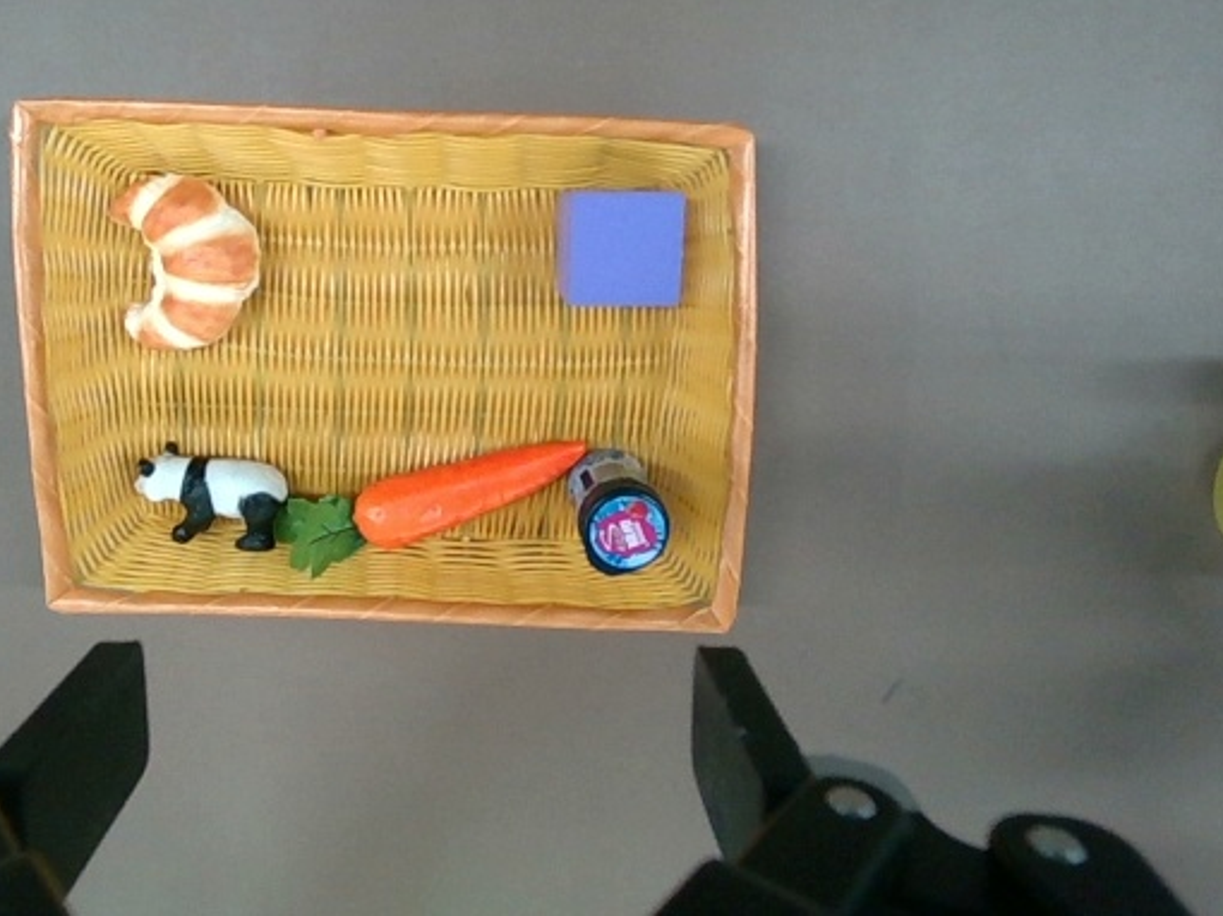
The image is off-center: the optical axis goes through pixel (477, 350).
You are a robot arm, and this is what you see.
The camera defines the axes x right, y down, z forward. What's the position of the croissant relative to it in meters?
(-0.147, -0.052, 0.506)
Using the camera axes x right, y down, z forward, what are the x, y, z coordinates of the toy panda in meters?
(-0.135, 0.082, 0.545)
